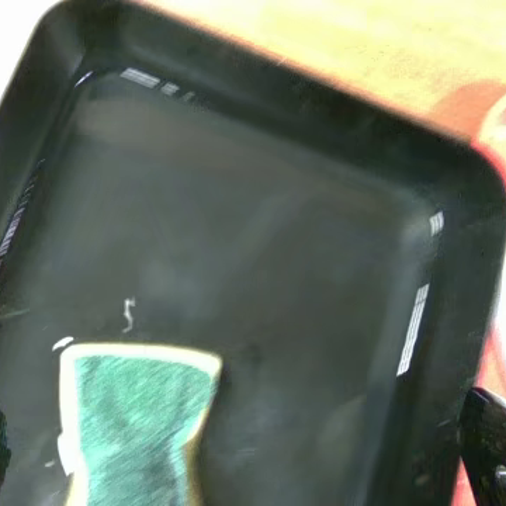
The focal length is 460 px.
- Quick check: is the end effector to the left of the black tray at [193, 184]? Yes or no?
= No
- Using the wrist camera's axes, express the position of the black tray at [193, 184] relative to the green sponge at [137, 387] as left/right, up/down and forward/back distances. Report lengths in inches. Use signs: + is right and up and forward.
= [0.6, 2.9, 1.6]
